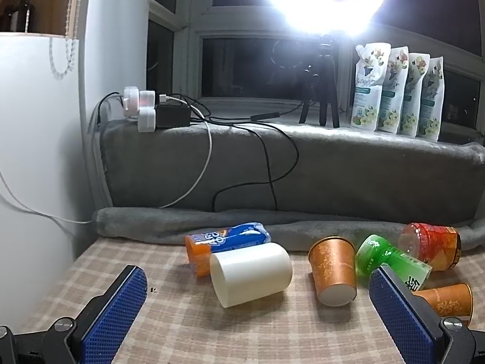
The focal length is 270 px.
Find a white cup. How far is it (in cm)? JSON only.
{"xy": [252, 273], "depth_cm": 31.9}
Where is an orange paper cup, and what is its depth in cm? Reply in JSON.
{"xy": [332, 257], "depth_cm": 35.1}
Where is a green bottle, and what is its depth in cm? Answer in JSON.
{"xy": [375, 253], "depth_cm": 36.4}
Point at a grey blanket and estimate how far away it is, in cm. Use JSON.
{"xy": [296, 231], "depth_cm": 45.0}
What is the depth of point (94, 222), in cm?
43.9
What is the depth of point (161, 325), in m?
0.290
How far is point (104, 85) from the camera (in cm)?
49.8
